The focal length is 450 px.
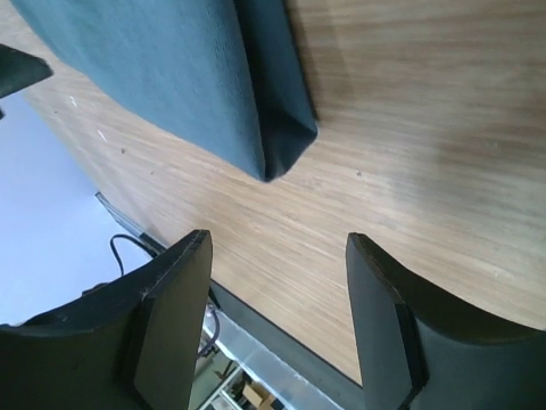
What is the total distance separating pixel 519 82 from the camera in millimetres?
91

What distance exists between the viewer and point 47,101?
22.45 inches

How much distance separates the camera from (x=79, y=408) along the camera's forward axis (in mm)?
62

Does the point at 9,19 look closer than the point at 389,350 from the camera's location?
No

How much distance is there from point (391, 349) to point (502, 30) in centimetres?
6.7

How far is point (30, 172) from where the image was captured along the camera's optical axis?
815 millimetres

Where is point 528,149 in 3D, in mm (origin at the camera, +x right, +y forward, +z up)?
(60, 101, 13)

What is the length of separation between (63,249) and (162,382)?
90.0 centimetres

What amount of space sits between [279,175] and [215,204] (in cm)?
17.9

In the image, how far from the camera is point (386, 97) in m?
0.12

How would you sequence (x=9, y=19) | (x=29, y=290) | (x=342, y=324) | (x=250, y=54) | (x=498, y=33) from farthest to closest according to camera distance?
(x=29, y=290)
(x=9, y=19)
(x=342, y=324)
(x=250, y=54)
(x=498, y=33)

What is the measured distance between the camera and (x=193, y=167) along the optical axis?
303 millimetres

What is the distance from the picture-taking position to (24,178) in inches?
31.94

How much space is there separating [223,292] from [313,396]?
0.636 ft

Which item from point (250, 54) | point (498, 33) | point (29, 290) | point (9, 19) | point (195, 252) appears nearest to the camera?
point (498, 33)

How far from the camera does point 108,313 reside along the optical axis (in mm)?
77

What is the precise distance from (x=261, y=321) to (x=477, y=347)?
0.48m

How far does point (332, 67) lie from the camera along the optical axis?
13.1cm

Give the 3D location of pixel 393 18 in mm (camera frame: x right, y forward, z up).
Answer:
(29, 103, 44)

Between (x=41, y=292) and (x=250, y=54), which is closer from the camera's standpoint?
(x=250, y=54)

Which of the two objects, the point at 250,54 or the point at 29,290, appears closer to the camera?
the point at 250,54

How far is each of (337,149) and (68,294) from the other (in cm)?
91.8

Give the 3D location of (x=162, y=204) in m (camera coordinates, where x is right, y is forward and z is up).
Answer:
(-0.119, 0.481, 0.001)
